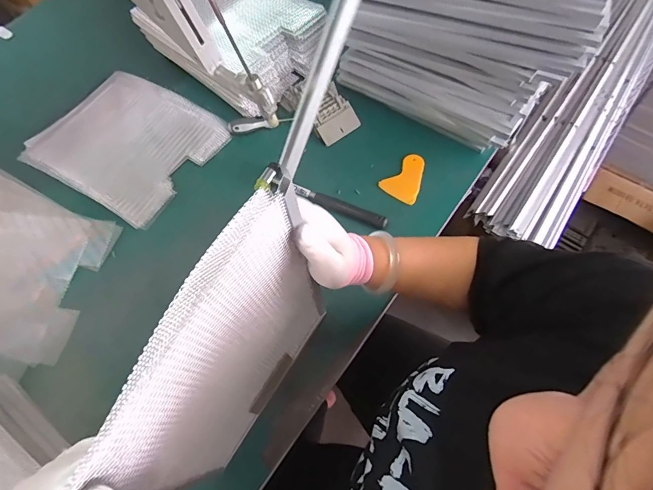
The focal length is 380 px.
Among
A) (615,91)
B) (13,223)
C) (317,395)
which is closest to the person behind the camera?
(317,395)

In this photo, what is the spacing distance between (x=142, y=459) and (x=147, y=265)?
45.2cm

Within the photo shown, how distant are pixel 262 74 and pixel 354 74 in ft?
0.57

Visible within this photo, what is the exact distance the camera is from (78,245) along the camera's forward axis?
0.66m

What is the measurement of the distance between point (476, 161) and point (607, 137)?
1.458ft

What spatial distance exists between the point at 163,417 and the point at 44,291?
492 millimetres

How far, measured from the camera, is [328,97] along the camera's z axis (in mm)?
735

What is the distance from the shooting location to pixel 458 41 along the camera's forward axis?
0.54m

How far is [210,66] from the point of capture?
327 millimetres

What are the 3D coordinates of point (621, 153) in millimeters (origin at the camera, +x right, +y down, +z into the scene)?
(1085, -338, 1391)

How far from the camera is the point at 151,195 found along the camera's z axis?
675 millimetres

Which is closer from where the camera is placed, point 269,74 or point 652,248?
point 269,74

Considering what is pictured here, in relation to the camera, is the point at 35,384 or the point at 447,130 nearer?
the point at 35,384

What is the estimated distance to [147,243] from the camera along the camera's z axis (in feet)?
2.20

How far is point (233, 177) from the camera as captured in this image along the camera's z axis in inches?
29.32

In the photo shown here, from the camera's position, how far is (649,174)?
1.39 metres

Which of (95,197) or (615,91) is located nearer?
(95,197)

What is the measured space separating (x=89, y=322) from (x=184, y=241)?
20.1 cm

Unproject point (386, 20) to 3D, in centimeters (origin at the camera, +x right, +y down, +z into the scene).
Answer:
(9.0, -34.0, 57.1)

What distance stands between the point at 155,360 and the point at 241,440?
30.0cm

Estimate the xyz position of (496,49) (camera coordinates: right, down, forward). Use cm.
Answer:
(23.3, -26.9, 51.9)

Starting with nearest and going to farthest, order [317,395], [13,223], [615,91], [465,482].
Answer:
1. [465,482]
2. [317,395]
3. [13,223]
4. [615,91]

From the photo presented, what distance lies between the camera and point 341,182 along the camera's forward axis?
683mm
